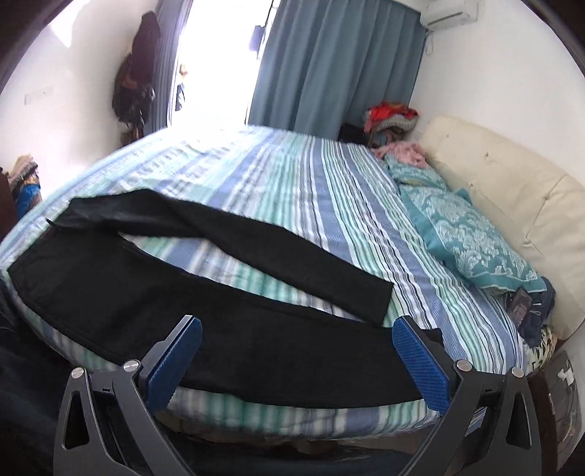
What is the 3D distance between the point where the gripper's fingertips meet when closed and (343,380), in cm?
20.5

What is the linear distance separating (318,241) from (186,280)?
0.31m

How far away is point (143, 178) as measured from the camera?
1.983 ft

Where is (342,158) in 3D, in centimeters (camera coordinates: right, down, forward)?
(28.9, -57.5, 128.5)

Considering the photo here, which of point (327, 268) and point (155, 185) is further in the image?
point (155, 185)

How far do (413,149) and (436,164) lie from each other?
0.20 m

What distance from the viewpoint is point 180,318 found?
0.28 meters

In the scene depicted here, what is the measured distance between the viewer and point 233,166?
0.80 meters

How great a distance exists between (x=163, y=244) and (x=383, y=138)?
2330 mm

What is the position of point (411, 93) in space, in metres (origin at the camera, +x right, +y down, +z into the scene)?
(1.331, -1.810, 1.858)

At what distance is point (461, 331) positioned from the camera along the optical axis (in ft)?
1.17

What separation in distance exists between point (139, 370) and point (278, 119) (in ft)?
8.50

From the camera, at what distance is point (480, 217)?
2.220ft

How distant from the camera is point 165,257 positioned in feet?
1.21

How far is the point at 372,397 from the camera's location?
250mm

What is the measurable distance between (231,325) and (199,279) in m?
0.10

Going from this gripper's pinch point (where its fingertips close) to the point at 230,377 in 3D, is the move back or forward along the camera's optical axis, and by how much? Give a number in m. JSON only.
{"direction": "forward", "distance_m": 0.106}

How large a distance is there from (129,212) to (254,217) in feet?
1.04

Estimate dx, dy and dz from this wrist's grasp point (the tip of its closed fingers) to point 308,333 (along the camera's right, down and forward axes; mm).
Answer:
(18, 82, 184)

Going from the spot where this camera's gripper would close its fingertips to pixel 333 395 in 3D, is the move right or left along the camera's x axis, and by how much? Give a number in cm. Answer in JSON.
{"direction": "right", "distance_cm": 4.9}

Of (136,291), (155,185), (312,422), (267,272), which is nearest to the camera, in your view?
(312,422)

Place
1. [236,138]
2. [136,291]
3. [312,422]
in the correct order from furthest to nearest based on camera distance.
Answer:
[236,138] > [136,291] > [312,422]

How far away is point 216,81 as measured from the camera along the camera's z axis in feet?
7.81

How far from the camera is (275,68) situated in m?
1.80

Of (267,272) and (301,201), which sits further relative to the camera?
(301,201)

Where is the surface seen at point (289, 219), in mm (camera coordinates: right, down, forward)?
(-15, -84, 584)

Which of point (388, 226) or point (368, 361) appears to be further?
point (388, 226)
